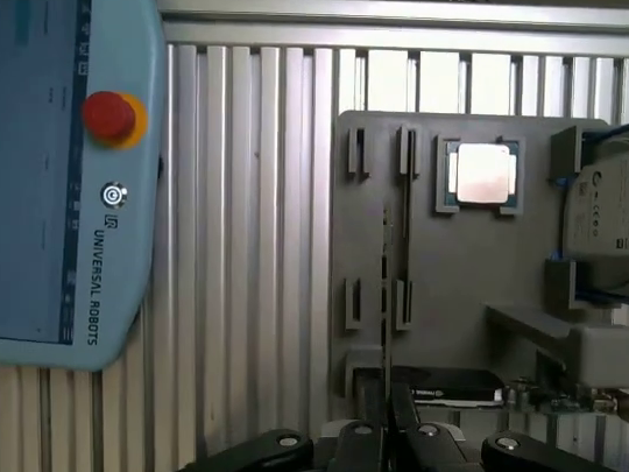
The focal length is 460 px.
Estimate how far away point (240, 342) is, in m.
0.354
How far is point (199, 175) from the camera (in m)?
0.354
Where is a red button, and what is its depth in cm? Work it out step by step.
Pixel: (108, 117)
Endpoints: (92, 132), (124, 100)
Apparent span = √((124 − 92)² + (132 − 100)²) = 45 px
Real span ≈ 2.8 cm
Depth = focal length × real span / apparent span = 460 × 2.8 / 45 = 28.6 cm
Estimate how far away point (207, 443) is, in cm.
35.6
